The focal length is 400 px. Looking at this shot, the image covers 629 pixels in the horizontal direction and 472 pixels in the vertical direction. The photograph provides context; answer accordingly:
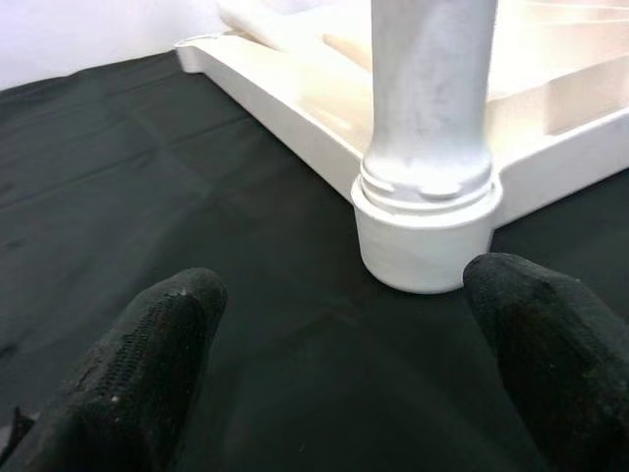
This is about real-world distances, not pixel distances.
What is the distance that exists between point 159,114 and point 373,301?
1.013 feet

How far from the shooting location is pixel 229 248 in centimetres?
21.6

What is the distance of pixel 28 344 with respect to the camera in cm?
18.2

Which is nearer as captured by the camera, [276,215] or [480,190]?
[480,190]

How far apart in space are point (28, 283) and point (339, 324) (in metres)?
0.173

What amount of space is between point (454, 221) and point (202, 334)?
100mm

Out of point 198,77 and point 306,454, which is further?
point 198,77

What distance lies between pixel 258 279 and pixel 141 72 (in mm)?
433

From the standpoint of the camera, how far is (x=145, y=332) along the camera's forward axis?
0.226 ft

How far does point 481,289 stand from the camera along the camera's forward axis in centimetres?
9.2

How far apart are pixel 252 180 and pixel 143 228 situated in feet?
0.246

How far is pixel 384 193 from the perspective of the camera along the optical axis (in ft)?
0.492

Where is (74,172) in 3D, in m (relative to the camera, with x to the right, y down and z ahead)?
(-0.192, -0.050, 0.313)

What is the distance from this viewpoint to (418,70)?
4.80 inches

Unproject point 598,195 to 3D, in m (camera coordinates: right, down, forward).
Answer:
(0.146, -0.021, 0.207)

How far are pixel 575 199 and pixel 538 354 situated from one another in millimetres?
170

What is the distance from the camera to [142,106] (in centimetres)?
40.7

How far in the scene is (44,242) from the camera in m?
0.245

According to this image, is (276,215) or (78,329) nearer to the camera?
(78,329)

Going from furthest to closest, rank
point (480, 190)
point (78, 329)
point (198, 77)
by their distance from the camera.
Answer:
1. point (198, 77)
2. point (78, 329)
3. point (480, 190)

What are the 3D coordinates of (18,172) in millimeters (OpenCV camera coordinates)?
(-245, -51, 324)

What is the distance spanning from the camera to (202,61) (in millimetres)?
433

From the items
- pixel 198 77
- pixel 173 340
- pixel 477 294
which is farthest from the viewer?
pixel 198 77
